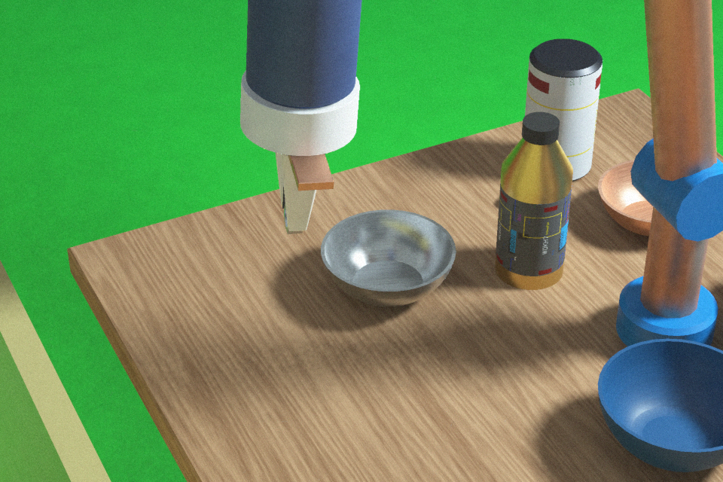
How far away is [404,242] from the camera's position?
1318 millimetres

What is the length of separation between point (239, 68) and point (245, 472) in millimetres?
2276

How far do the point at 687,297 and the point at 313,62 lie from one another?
0.431m

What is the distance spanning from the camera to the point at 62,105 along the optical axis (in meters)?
3.201

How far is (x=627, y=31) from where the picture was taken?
3451 mm

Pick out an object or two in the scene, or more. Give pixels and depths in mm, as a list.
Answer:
- bottle (534, 207): 1238 mm

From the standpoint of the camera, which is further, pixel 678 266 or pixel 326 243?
pixel 326 243

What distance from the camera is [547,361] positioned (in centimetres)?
121.7

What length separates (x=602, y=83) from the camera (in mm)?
3266

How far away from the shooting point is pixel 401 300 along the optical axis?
123.9 centimetres

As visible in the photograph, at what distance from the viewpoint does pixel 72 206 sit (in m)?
2.906

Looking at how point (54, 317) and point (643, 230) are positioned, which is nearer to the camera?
point (643, 230)

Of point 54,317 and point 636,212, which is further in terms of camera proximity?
point 54,317

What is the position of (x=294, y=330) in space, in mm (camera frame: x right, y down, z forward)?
(-56, 74, 1247)

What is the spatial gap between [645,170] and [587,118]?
0.232 meters

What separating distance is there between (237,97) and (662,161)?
2171 mm

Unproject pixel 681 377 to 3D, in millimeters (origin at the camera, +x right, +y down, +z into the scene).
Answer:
(248, 106, 1168)

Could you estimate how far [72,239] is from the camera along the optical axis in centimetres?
282.3
